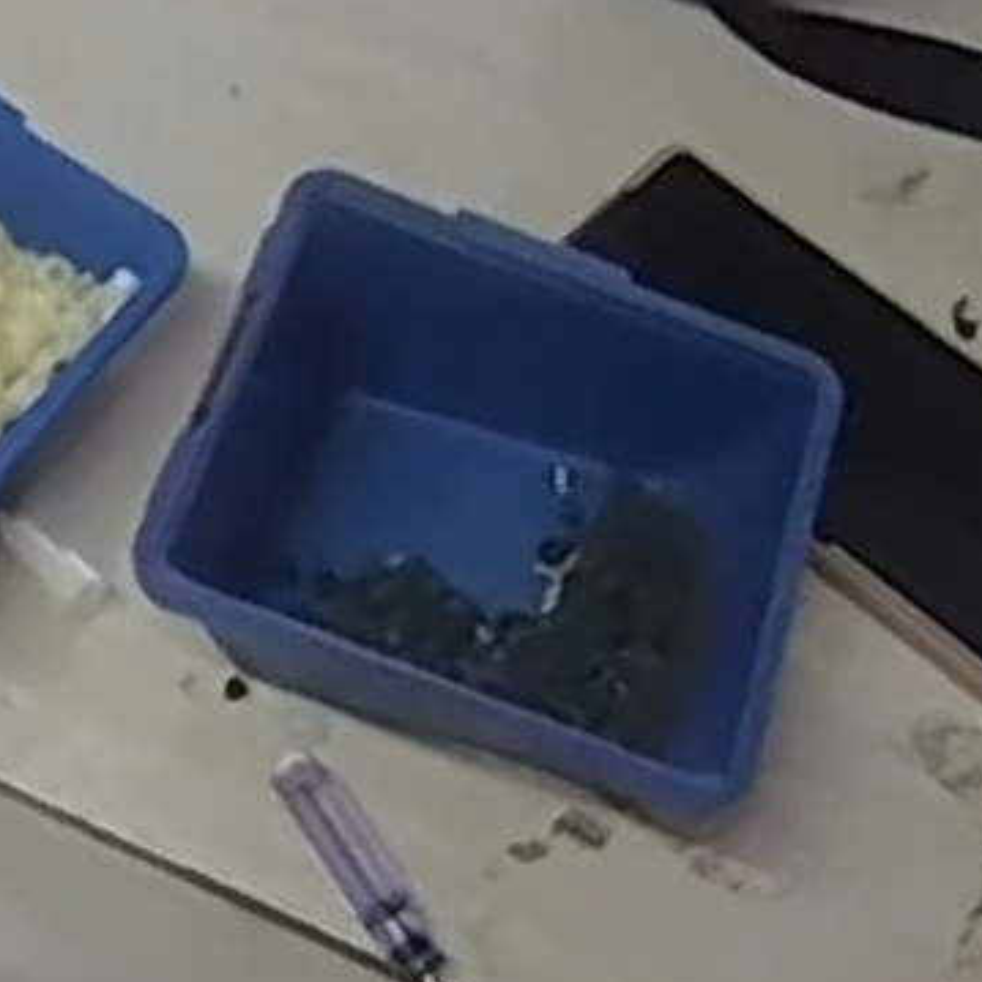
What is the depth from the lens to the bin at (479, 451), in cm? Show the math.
Edges: (199, 397), (795, 610)
True span across the line of sight ≈ 15.0 cm
Span in pixels = √((795 − 199)² + (610 − 397)²) = 633 px
Focal length ≈ 2080 px
Distance from the camera = focal length × true span ÷ span in pixels = 2080 × 15.0 ÷ 633 = 49.3 cm
